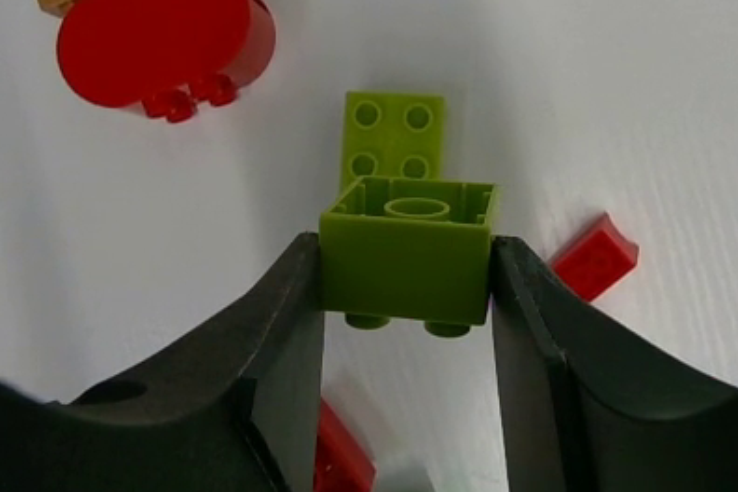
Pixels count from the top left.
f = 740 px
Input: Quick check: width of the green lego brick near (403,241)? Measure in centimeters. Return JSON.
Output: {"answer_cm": 3.1}
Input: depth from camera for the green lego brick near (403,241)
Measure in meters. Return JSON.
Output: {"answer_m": 0.136}
